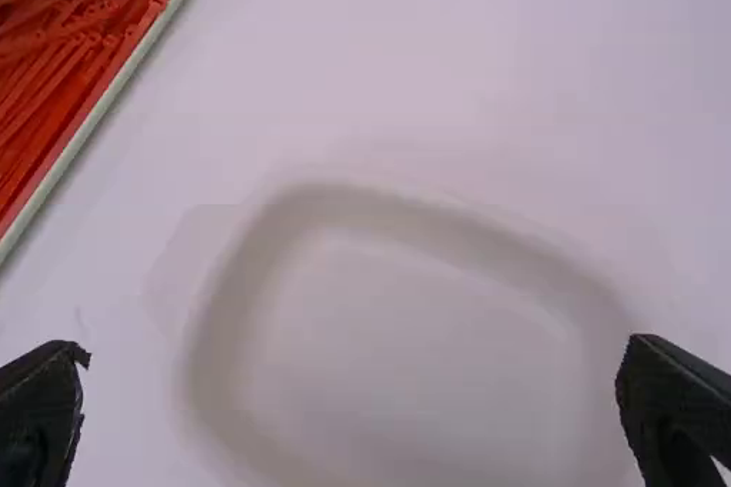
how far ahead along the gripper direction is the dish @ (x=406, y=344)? About 13.3 cm.
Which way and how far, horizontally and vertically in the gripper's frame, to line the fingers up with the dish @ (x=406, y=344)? Right: 2.5 cm, down: 12.1 cm.
